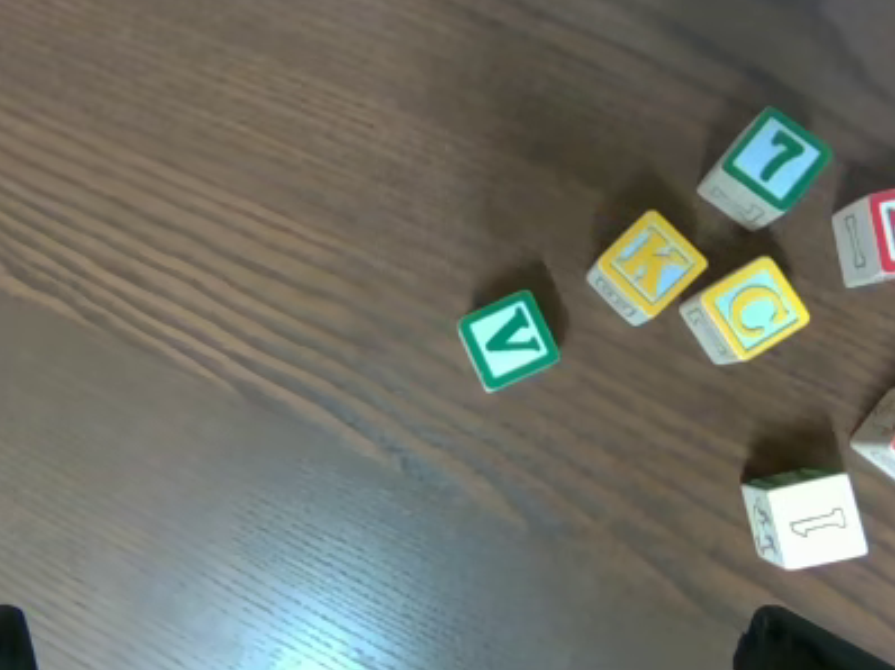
Prompt: If this photo were flipped top to bottom, which half would the pale block near (x=806, y=522) appear in, left or right?
Response: right

Prompt: If a vertical line swept across the image from right to left, which would it hit last: the green-lettered cube near (x=504, y=333) or the pale block near (x=806, y=522)?
Response: the green-lettered cube

Prompt: To open up the sideways distance to the green-lettered cube near (x=504, y=333), should the arm shift right or left as seen by the wrist camera?
Response: left

